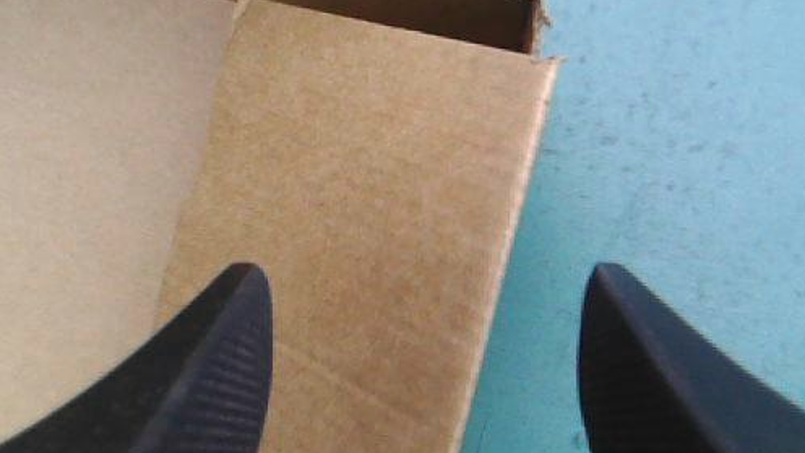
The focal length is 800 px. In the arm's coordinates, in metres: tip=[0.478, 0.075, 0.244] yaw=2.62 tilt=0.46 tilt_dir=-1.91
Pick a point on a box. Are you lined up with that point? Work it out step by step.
Box: pixel (166, 78)
Where the gripper would land: (441, 272)
Gap right in the picture ≈ -0.104 m
Gap up in the picture ≈ 0.056 m
Picture right, in the arm's axes = (cos(yaw), sin(yaw)) = (cos(2.62), sin(2.62)) = (-0.867, 0.498)
Picture up, in the arm's axes = (-sin(yaw), cos(yaw)) = (-0.498, -0.867)
Move = gap right × picture right + gap up × picture up = -0.104 × (-0.867, 0.498) + 0.056 × (-0.498, -0.867) = (0.062, -0.100) m
Goal = tip + move = (0.478, 0.075) + (0.062, -0.100) = (0.540, -0.025) m
Length of the move = √(0.062² + (-0.100)²) = 0.118 m
Lined up (within 0.02 m)? 0.118 ≥ 0.02, so no
